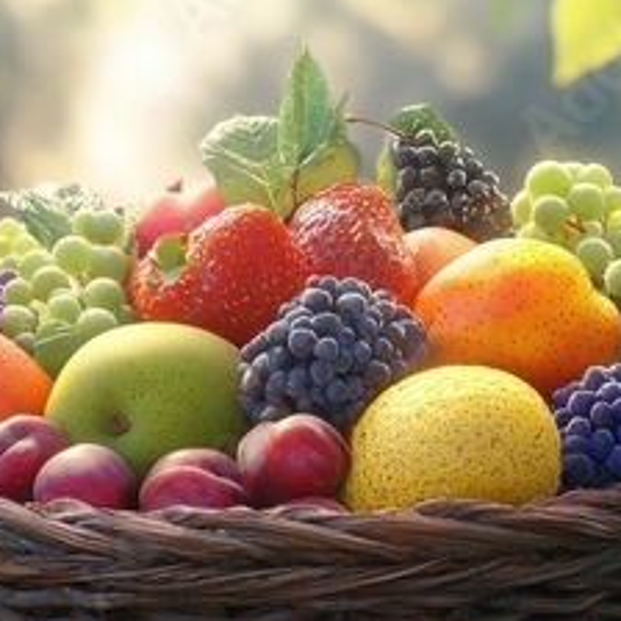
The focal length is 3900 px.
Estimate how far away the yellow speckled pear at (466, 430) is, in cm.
128.7
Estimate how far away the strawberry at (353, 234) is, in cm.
139.3
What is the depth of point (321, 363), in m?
1.325
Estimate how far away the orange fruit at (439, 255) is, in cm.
143.4
